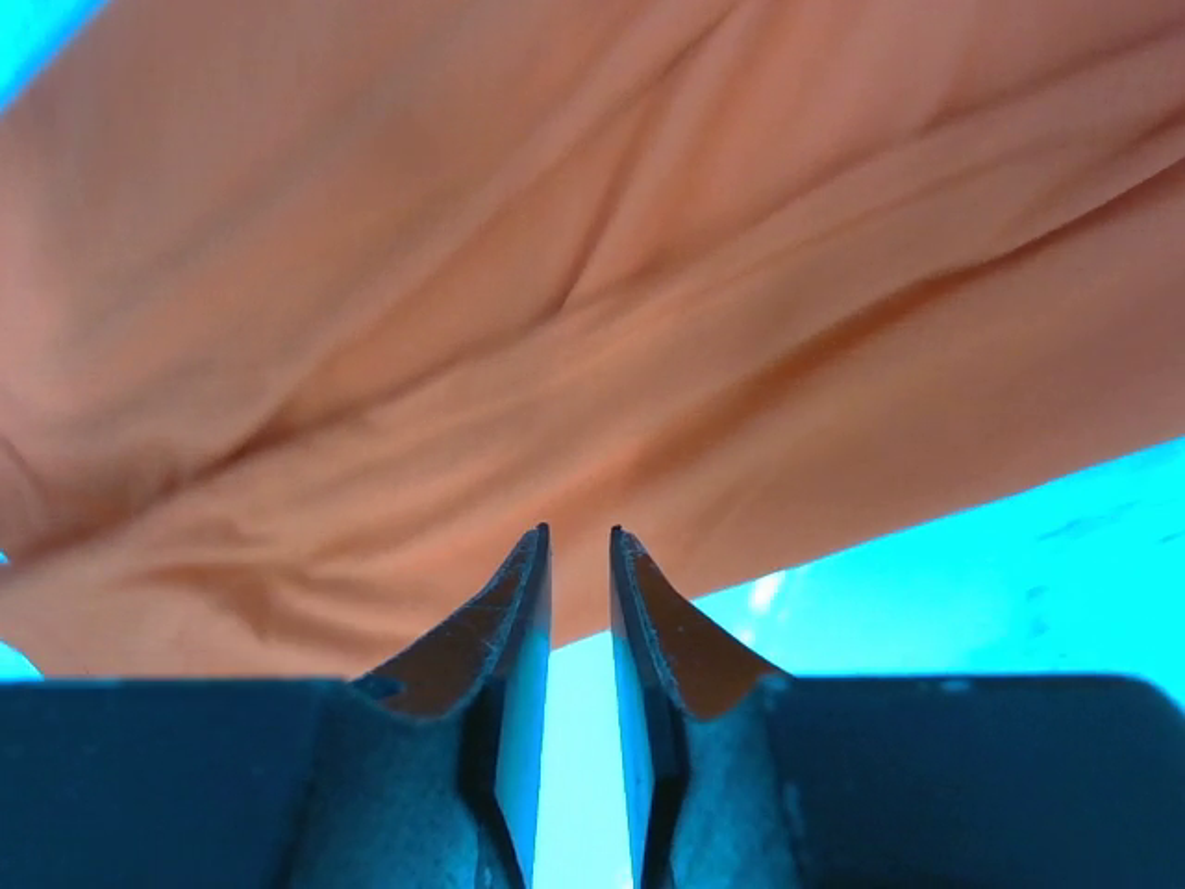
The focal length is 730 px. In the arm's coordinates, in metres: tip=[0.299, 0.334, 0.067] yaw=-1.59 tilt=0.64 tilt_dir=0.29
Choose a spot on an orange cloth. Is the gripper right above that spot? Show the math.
Orange cloth: at (380, 286)
Where the gripper would land: (619, 480)
Offset right in the image ≈ -0.067 m
Offset up in the image ≈ 0.051 m
Image right, in the arm's axes = (cos(yaw), sin(yaw)) = (cos(-1.59), sin(-1.59)) = (-0.019, -1.000)
Image up, in the arm's axes = (-sin(yaw), cos(yaw)) = (1.000, -0.019)
Move = offset right × image right + offset up × image up = -0.067 × (-0.019, -1.000) + 0.051 × (1.000, -0.019) = (0.052, 0.066) m
Goal = tip + move = (0.299, 0.334) + (0.052, 0.066) = (0.351, 0.400) m
Distance to move = √(0.052² + 0.066²) = 0.084 m
Lined up (within 0.02 m)? 0.084 ≥ 0.02, so no
